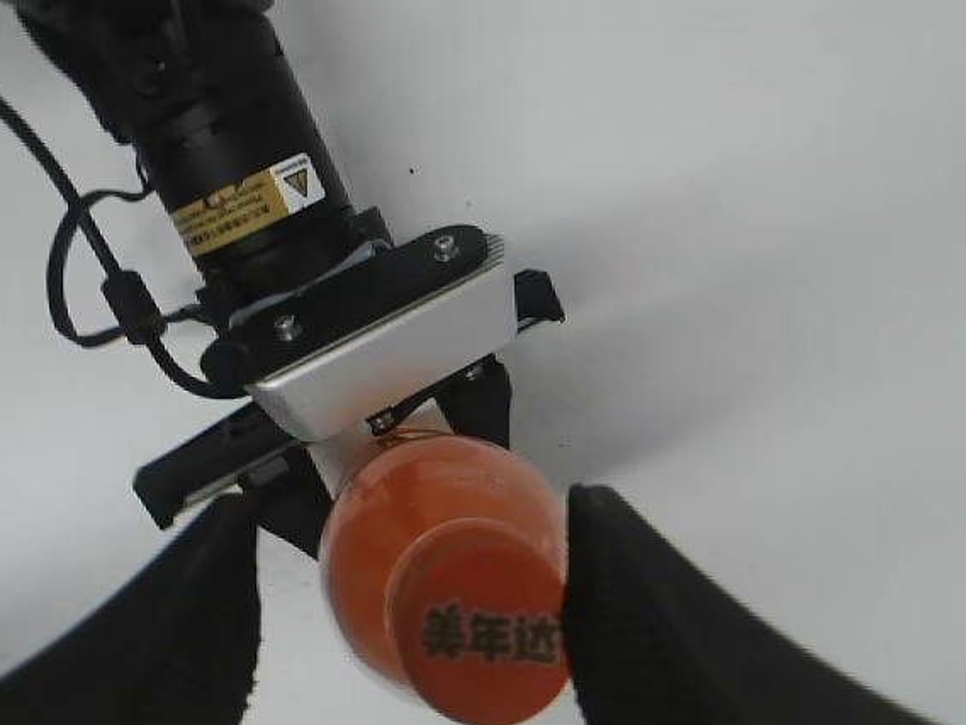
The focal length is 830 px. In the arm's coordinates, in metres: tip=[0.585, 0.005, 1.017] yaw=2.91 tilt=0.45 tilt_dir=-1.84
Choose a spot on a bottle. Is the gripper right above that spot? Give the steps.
Bottle: pixel (443, 542)
Going straight down, the gripper lands at: (416, 541)
Error right in the image: about 0.004 m
Error up in the image: about 0.000 m
Image right, in the arm's axes = (cos(yaw), sin(yaw)) = (cos(2.91), sin(2.91)) = (-0.973, 0.230)
Image up, in the arm's axes = (-sin(yaw), cos(yaw)) = (-0.230, -0.973)
Move = error right * image right + error up * image up = 0.004 * (-0.973, 0.230) + 0.000 * (-0.230, -0.973) = (-0.004, 0.001) m
Target = tip + move = (0.585, 0.005) + (-0.004, 0.001) = (0.581, 0.006) m
Distance to move = sqrt((-0.004)^2 + 0.001^2) = 0.004 m
Lined up (within 0.02 m)? 0.004 < 0.02, so yes
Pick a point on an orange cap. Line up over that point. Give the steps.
Orange cap: pixel (477, 601)
Going straight down, the gripper lands at: (416, 541)
Error right in the image: about 0.009 m
Error up in the image: about -0.008 m
Image right, in the arm's axes = (cos(yaw), sin(yaw)) = (cos(2.91), sin(2.91)) = (-0.973, 0.230)
Image up, in the arm's axes = (-sin(yaw), cos(yaw)) = (-0.230, -0.973)
Move = error right * image right + error up * image up = 0.009 * (-0.973, 0.230) + (-0.008) * (-0.230, -0.973) = (-0.007, 0.010) m
Target = tip + move = (0.585, 0.005) + (-0.007, 0.010) = (0.578, 0.015) m
Distance to move = sqrt((-0.007)^2 + 0.010^2) = 0.012 m
Lined up before moving (within 0.02 m)? 0.012 < 0.02, so yes
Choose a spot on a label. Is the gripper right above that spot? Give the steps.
Label: pixel (289, 187)
Going straight down, the gripper lands at: (416, 541)
Error right in the image: about -0.034 m
Error up in the image: about 0.087 m
Image right, in the arm's axes = (cos(yaw), sin(yaw)) = (cos(2.91), sin(2.91)) = (-0.973, 0.230)
Image up, in the arm's axes = (-sin(yaw), cos(yaw)) = (-0.230, -0.973)
Move = error right * image right + error up * image up = -0.034 * (-0.973, 0.230) + 0.087 * (-0.230, -0.973) = (0.013, -0.092) m
Target = tip + move = (0.585, 0.005) + (0.013, -0.092) = (0.598, -0.087) m
Distance to move = sqrt(0.013^2 + (-0.092)^2) = 0.093 m
Lined up (within 0.02 m)? 0.093 >= 0.02, so no
